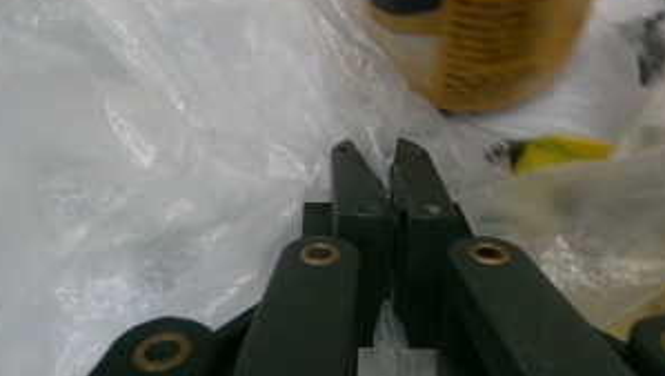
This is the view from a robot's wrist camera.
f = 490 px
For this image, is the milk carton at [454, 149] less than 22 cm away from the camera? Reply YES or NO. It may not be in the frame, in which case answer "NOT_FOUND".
NOT_FOUND
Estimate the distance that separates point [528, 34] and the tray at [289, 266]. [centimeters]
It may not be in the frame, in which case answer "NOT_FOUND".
NOT_FOUND
